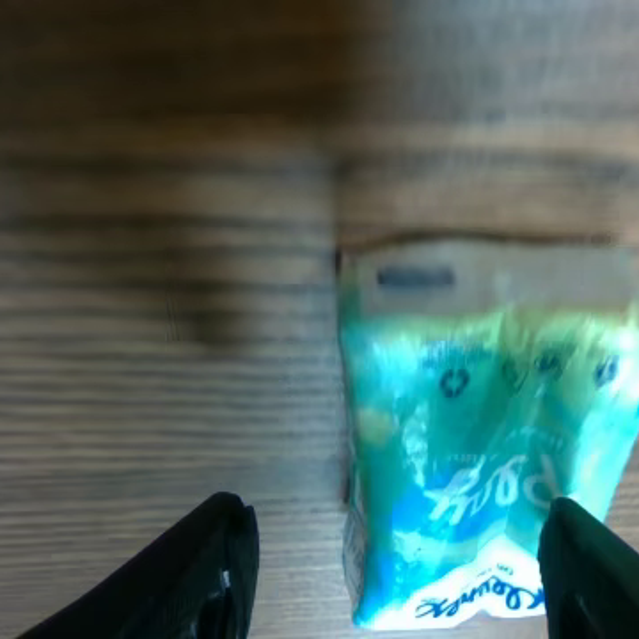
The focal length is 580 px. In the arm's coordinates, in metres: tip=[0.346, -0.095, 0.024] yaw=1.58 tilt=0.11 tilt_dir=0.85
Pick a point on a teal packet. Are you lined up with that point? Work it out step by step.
Teal packet: at (508, 334)
Where the gripper would land: (387, 509)
Gap right in the picture ≈ 0.017 m
Gap up in the picture ≈ 0.033 m
Picture right, in the arm's axes = (cos(yaw), sin(yaw)) = (cos(1.58), sin(1.58)) = (-0.009, 1.000)
Picture up, in the arm's axes = (-sin(yaw), cos(yaw)) = (-1.000, -0.009)
Move = gap right × picture right + gap up × picture up = 0.017 × (-0.009, 1.000) + 0.033 × (-1.000, -0.009) = (-0.033, 0.017) m
Goal = tip + move = (0.346, -0.095) + (-0.033, 0.017) = (0.313, -0.078) m
Distance to move = √((-0.033)² + 0.017²) = 0.037 m
Lined up (within 0.02 m)? 0.037 ≥ 0.02, so no
